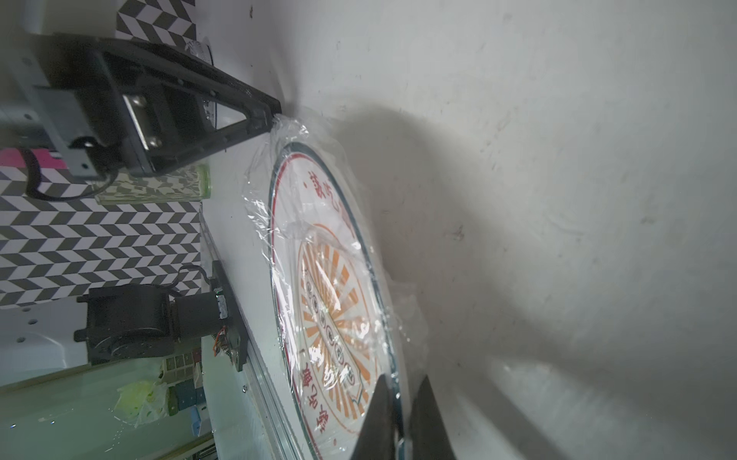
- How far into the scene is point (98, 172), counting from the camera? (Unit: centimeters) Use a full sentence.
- Point (98, 172) has a depth from the camera of 15.1 centimeters.
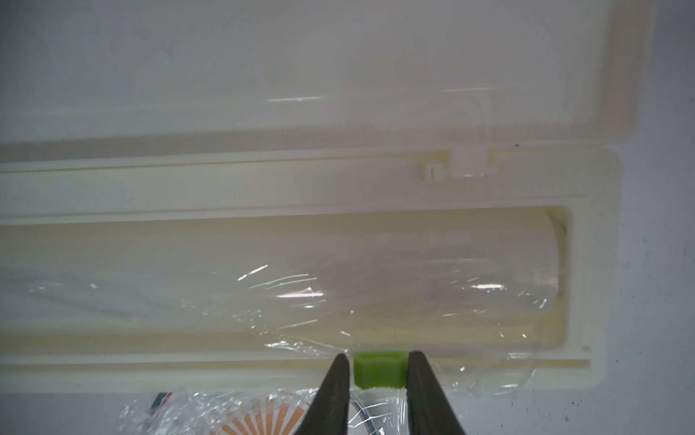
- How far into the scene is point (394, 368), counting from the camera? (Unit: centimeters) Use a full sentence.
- Point (394, 368) has a depth from the camera of 8.4 centimeters.
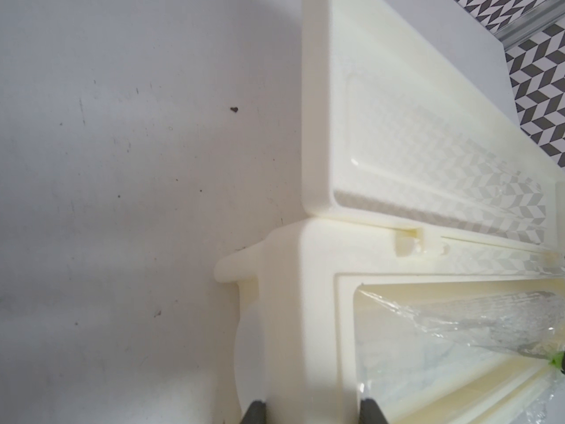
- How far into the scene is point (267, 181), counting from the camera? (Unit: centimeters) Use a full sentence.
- Point (267, 181) has a depth from the camera of 17.2 centimeters.
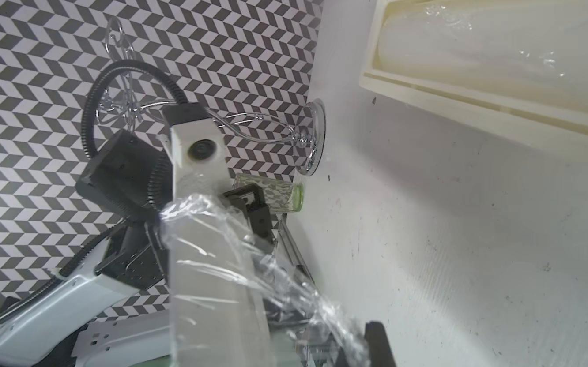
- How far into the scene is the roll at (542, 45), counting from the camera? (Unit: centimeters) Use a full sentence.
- The roll at (542, 45) has a depth from the camera of 13.4 centimeters.
